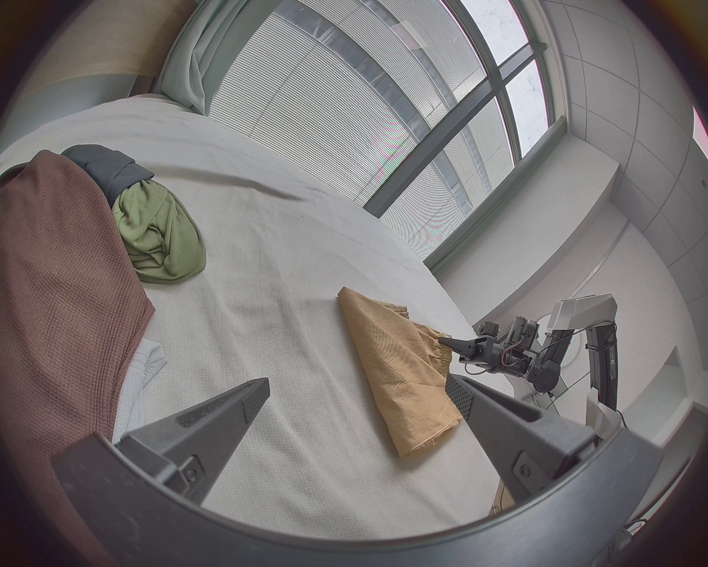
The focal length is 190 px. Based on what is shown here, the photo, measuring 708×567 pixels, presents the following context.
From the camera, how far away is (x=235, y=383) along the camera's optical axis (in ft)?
0.450

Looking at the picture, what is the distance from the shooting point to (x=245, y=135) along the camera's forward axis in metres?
0.751

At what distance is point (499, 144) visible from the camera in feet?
4.256

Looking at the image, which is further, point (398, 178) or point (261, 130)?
point (398, 178)

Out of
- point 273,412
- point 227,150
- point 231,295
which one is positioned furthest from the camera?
point 227,150

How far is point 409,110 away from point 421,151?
309 mm

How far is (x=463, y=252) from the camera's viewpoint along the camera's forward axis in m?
1.911

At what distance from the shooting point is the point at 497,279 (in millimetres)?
1658

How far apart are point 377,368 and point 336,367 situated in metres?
0.051

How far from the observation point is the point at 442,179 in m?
1.407

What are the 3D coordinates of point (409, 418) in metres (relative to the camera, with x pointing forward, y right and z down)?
(0.184, 0.063, 0.151)

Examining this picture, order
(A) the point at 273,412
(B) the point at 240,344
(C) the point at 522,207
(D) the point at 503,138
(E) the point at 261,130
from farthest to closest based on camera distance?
(C) the point at 522,207, (D) the point at 503,138, (E) the point at 261,130, (B) the point at 240,344, (A) the point at 273,412

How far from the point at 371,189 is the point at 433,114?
74.3 cm

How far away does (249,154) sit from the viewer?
1.750 feet

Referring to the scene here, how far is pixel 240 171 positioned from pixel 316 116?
77.3 cm

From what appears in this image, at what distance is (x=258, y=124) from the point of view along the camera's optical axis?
2.439 ft

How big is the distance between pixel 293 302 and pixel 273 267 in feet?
0.208

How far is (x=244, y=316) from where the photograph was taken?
0.188 m

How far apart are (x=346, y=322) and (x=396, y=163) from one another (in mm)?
1390

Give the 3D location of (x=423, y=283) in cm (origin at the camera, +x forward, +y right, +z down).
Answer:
(87.3, 32.8, -0.3)

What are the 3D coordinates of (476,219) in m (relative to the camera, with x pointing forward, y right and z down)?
(1.730, 1.278, -0.668)

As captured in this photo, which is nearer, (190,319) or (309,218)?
(190,319)

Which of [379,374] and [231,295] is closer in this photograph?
[231,295]
